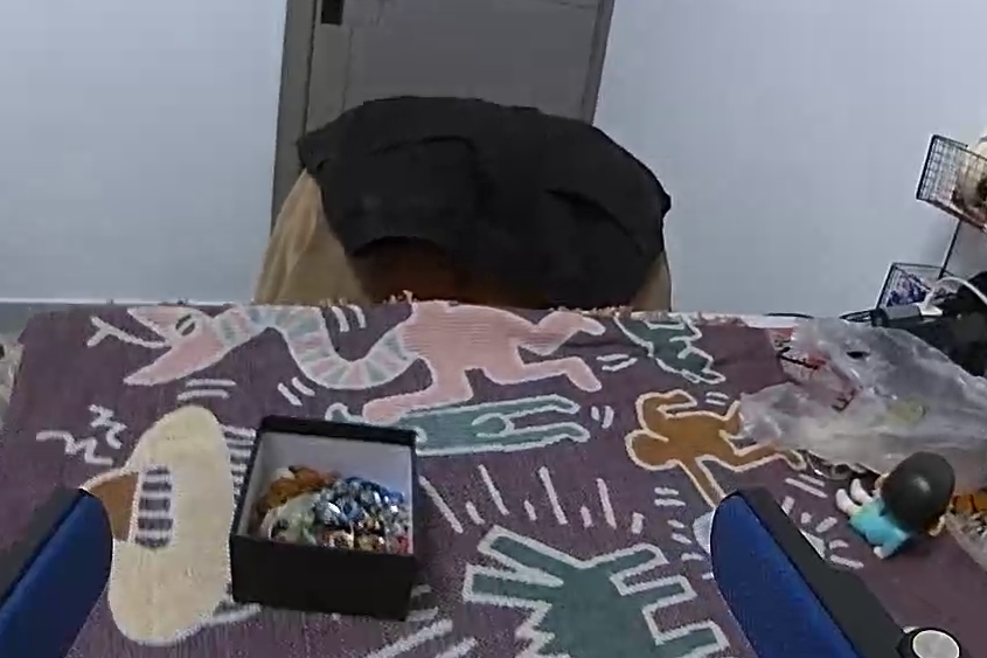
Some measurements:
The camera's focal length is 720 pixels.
### Moving the black box at <280, 574> the greatest distance sideways to touch a side border, which border, left or right, would it touch?
Right.

### If you cut the picture in two and binned the half without the black box at <280, 574>, which half, left or right, did you bin?
Right.

